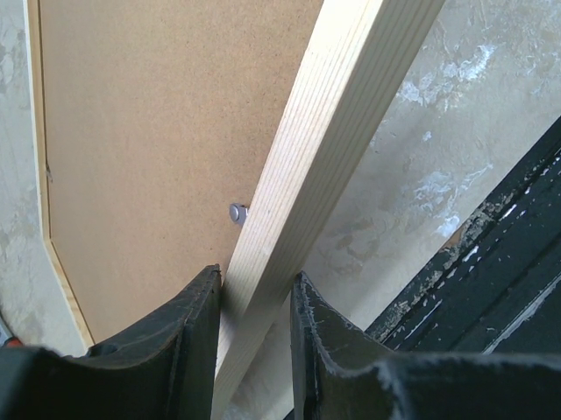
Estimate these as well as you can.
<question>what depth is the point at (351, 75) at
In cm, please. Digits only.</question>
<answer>8.4</answer>
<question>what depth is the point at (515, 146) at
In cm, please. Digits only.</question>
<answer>31.2</answer>
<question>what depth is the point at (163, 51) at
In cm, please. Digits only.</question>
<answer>17.4</answer>
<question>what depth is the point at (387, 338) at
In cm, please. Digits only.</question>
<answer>33.9</answer>
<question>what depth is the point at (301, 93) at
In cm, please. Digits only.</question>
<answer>9.4</answer>
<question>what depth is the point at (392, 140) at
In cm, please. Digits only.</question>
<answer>34.5</answer>
